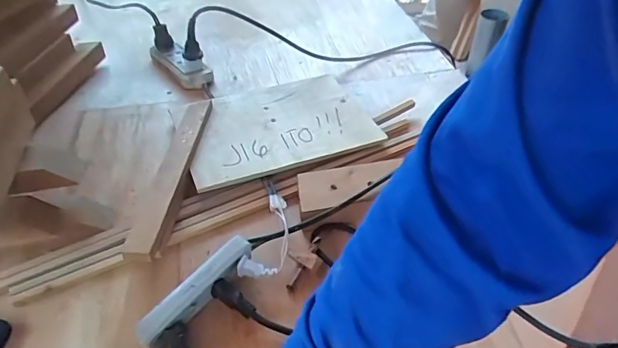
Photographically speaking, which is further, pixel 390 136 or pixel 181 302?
pixel 390 136

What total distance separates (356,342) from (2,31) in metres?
0.812

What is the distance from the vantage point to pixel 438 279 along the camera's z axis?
25.2 centimetres

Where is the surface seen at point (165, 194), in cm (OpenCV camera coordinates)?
(-18.5, 2.6, 58.1)

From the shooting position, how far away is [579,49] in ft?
0.626

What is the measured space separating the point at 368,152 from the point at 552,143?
1.486 ft

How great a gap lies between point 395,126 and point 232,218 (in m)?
0.302

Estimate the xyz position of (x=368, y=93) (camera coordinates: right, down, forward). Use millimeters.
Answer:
(103, -139, 783)

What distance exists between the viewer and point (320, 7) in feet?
3.469

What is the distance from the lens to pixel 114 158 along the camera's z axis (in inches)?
26.41

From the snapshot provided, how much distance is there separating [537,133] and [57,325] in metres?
0.490

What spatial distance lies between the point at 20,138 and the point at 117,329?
0.249m

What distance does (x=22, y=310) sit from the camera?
1.591 ft

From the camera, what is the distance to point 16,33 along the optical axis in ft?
2.561

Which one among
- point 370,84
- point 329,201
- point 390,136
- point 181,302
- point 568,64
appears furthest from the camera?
point 370,84

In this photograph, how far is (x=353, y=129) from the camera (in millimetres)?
679

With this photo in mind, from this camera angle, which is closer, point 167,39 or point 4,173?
point 4,173

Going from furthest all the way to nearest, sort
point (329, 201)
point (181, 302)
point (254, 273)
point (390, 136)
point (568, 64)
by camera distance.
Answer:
point (390, 136), point (329, 201), point (254, 273), point (181, 302), point (568, 64)

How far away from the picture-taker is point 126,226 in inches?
21.81

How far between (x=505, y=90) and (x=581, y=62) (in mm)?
35

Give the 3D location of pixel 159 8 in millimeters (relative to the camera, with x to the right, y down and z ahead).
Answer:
(-375, -415, 1130)

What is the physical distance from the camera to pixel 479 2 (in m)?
1.514

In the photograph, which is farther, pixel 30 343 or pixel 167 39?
pixel 167 39
